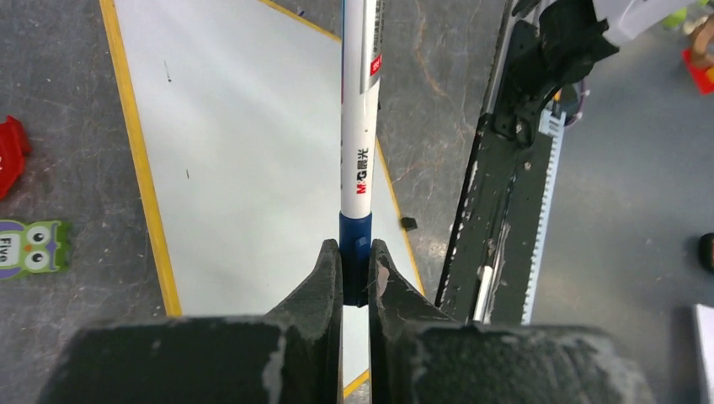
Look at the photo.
The camera sees pixel (170, 75) at a depth of 9 inches.
The estimated depth of pixel (90, 97) from the camera is 15 inches.
From the lens, pixel (623, 225) is about 21 inches away.
